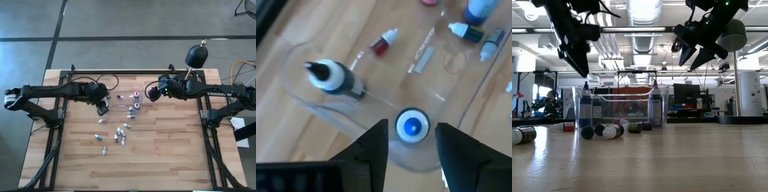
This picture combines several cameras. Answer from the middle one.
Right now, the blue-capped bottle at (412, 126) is 13.9 cm from the gripper tips.
